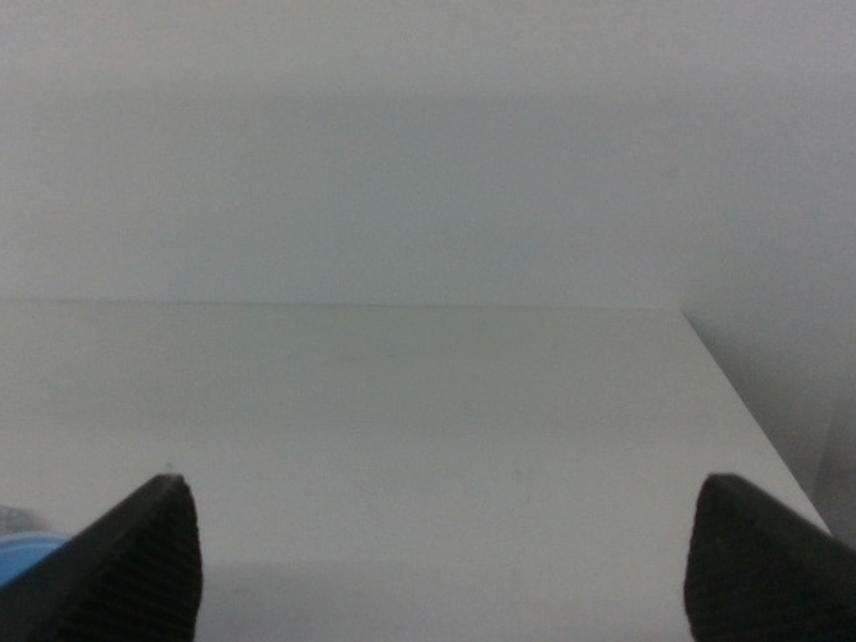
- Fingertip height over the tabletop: 188 mm
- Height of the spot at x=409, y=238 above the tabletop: 68 mm
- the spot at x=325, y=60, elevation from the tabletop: 200 mm
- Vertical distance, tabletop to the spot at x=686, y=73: 193 mm
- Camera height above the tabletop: 266 mm
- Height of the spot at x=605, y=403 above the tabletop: 0 mm
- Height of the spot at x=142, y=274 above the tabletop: 35 mm
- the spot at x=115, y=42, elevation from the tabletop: 211 mm
